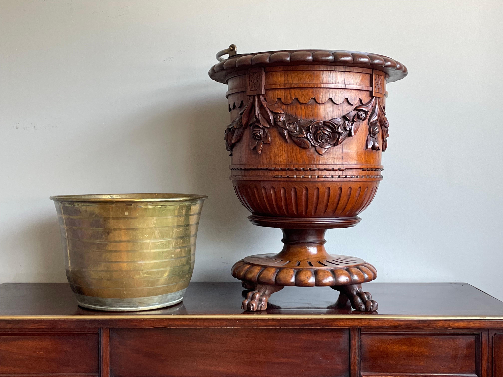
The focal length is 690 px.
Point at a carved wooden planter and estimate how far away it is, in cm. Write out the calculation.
Location: (306, 159)
Edges: (304, 286), (308, 51)
Span in the image = sqrt((308 - 304)^2 + (286 - 51)^2) = 235 px
Actual span: about 50.3 cm
Depth = focal length * actual span / span in the image = 690 * 50.3 / 235 = 147.7 cm
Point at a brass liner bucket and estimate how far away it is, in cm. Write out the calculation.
Location: (128, 248)
Edges: (65, 251), (194, 245)
Span in the image = sqrt((194 - 65)^2 + (251 - 245)^2) = 129 px
Actual span: about 27.6 cm
Depth = focal length * actual span / span in the image = 690 * 27.6 / 129 = 147.6 cm
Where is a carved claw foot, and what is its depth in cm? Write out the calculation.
Location: (355, 298)
Edges: (330, 287), (376, 306)
Span in the image = sqrt((376 - 330)^2 + (306 - 287)^2) = 50 px
Actual span: about 11.0 cm
Depth = focal length * actual span / span in the image = 690 * 11.0 / 50 = 151.8 cm
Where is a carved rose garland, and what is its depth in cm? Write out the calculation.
Location: (305, 127)
Edges: (226, 127), (388, 126)
Span in the image = sqrt((388 - 226)^2 + (127 - 126)^2) = 162 px
Actual span: about 34.2 cm
Depth = focal length * actual span / span in the image = 690 * 34.2 / 162 = 145.7 cm
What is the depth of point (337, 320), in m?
1.414
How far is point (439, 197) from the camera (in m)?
1.819
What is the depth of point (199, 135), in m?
1.823
